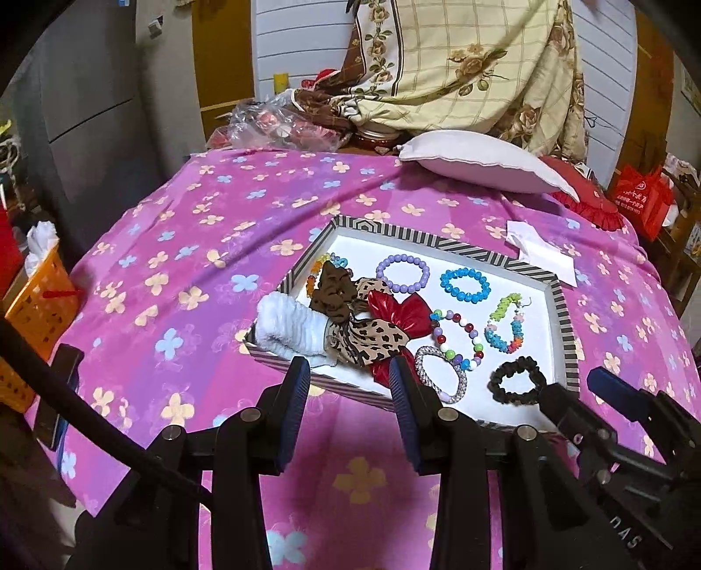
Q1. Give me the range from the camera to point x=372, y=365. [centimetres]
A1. 22.9

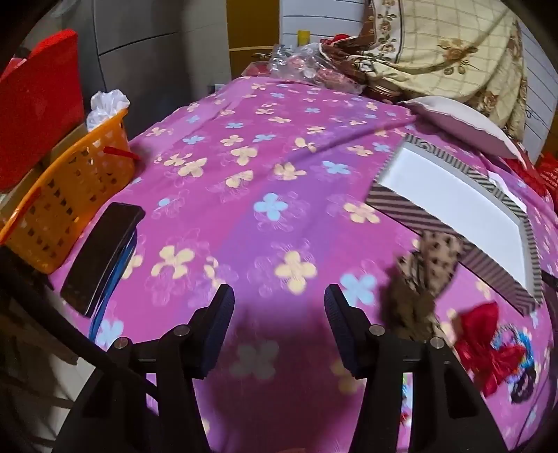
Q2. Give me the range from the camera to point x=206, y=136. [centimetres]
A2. 37.2

